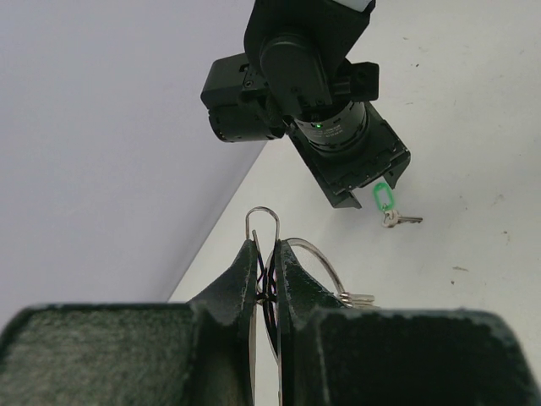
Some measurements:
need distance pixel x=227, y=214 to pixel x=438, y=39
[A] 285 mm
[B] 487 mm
B
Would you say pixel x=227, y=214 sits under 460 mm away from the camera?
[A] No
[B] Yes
A
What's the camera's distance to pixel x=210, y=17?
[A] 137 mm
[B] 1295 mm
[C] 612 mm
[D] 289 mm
C
